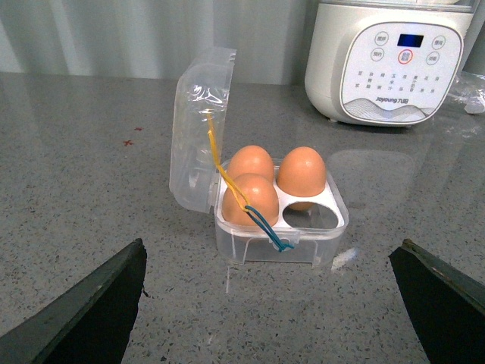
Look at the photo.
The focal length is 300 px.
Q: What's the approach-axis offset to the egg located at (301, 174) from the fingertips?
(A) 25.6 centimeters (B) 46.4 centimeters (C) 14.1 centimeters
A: C
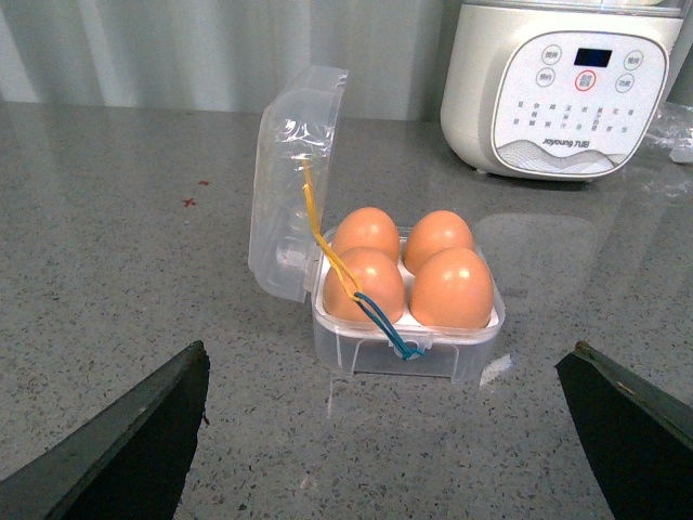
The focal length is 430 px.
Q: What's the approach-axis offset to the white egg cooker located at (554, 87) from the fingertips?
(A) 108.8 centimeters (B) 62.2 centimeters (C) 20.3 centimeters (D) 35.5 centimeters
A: D
